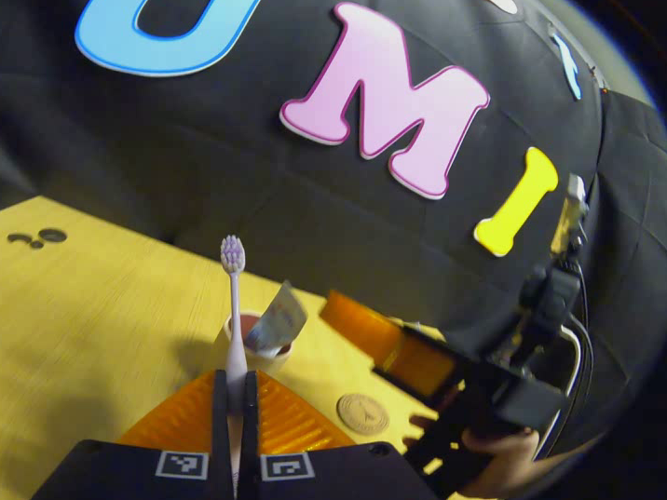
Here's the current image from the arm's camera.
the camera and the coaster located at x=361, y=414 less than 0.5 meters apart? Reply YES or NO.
YES

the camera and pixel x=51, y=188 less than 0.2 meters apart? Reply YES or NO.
NO

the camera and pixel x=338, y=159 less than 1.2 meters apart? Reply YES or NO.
YES

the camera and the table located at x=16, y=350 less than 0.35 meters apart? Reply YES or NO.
YES

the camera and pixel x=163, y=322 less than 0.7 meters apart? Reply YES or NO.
YES

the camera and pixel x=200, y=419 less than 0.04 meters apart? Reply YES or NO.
NO

